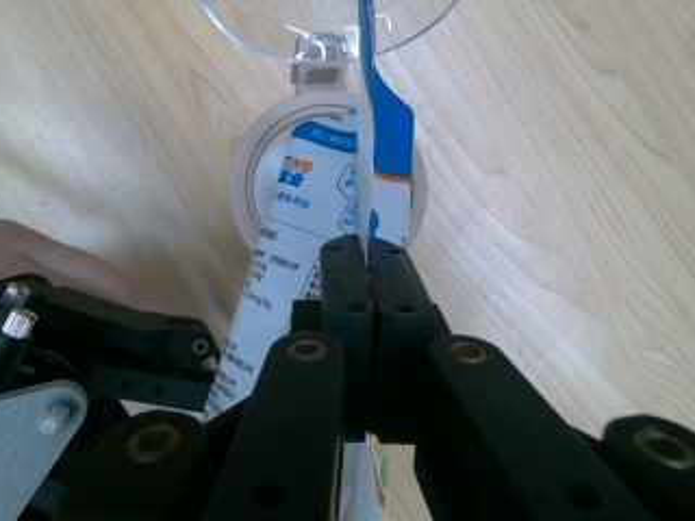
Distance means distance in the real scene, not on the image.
Between the spot at pixel x=376, y=341 and the spot at pixel x=92, y=367, what's the distance? Round it. Don't use digits.

Four inches.

Estimate depth: the spot at pixel x=376, y=341. Round it. Don't use digits.

Three inches.

what depth is the spot at pixel x=620, y=242 at
Round it. Don't use digits.

Twelve inches.

